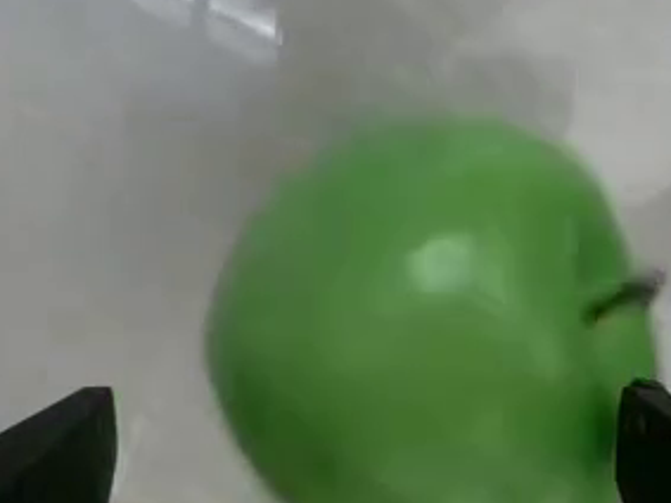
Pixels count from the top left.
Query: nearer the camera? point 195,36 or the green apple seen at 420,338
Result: The green apple seen at 420,338.
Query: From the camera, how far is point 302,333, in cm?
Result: 11.2 centimetres.
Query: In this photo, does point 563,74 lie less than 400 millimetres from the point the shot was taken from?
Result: Yes.
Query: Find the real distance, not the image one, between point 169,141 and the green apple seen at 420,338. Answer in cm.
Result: 9.3 centimetres.
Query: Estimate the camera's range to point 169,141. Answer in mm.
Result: 177 millimetres.
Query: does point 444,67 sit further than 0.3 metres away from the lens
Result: No.
